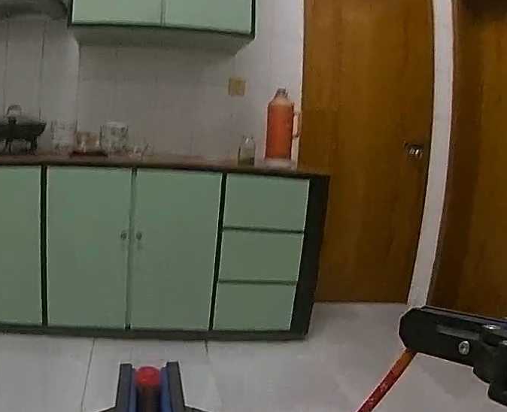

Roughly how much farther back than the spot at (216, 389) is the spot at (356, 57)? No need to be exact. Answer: Around 3ft, I think.
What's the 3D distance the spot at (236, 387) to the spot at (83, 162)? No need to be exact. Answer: They're about 4ft apart.
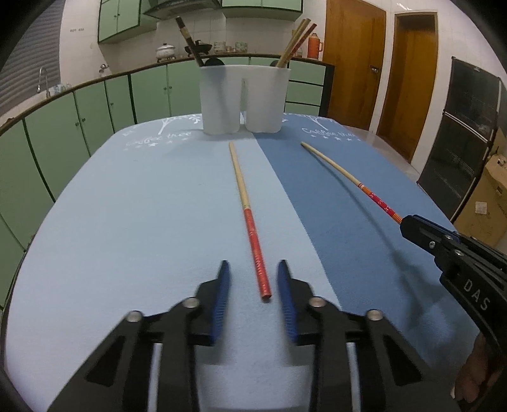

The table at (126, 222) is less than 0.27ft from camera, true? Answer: no
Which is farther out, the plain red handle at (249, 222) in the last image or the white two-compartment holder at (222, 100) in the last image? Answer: That would be the white two-compartment holder.
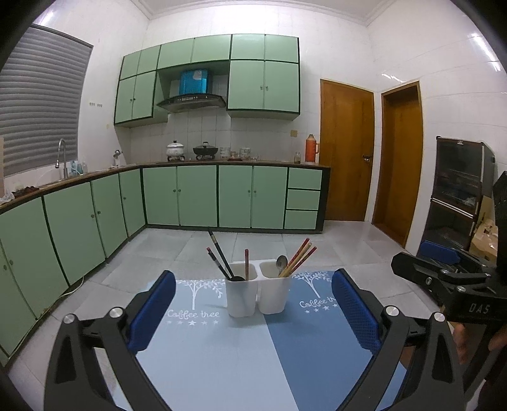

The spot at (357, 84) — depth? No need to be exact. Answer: It's roughly 7ft from the lens.
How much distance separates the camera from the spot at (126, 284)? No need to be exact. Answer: Roughly 4ft.
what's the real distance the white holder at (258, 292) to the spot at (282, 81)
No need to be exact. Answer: My estimate is 7ft.
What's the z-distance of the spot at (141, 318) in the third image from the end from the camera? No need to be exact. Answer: It's about 6ft away.
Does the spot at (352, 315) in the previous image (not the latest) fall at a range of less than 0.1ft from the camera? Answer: no
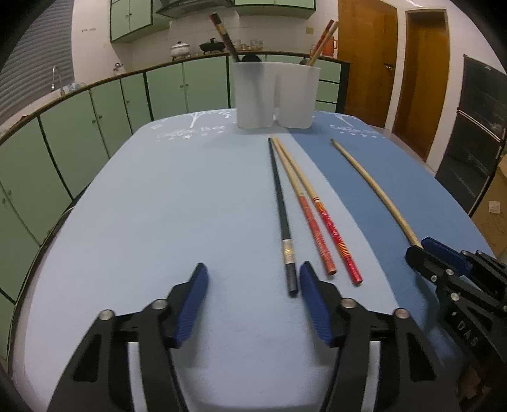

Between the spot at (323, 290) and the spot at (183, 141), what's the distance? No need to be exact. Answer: roughly 1ft
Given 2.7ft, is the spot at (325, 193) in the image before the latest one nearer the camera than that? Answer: no
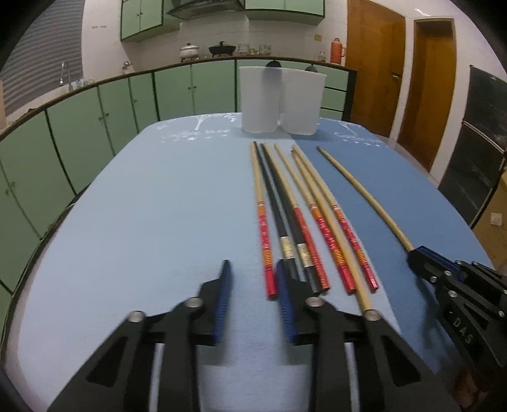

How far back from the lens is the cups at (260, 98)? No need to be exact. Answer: Somewhere near 1ft.
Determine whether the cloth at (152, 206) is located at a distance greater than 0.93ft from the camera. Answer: no
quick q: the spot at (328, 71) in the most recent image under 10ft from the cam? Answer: yes
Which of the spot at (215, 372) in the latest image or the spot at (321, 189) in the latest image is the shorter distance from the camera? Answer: The nearer one is the spot at (215, 372) in the latest image.
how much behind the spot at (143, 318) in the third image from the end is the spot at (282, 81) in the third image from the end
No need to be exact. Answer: Something like 5ft.
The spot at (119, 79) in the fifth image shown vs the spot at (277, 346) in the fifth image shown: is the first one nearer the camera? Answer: no
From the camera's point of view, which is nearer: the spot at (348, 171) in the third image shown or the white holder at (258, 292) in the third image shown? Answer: Looks like the white holder at (258, 292) in the third image shown.
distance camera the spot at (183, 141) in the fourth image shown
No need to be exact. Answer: 1ft, roughly.
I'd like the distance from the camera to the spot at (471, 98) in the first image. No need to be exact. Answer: I'd estimate 9ft.
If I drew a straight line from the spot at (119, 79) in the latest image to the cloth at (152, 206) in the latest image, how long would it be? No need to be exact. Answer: Estimated: 6ft.
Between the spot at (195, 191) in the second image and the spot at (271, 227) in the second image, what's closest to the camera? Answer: The spot at (271, 227) in the second image is nearer the lens.
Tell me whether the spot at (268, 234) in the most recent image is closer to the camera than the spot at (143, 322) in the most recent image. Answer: no
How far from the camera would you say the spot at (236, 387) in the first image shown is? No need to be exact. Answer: I'd estimate 5ft.
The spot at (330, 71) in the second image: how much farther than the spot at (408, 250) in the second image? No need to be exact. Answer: Around 4ft deeper.
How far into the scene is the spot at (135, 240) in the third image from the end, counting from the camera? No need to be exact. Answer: 6ft.
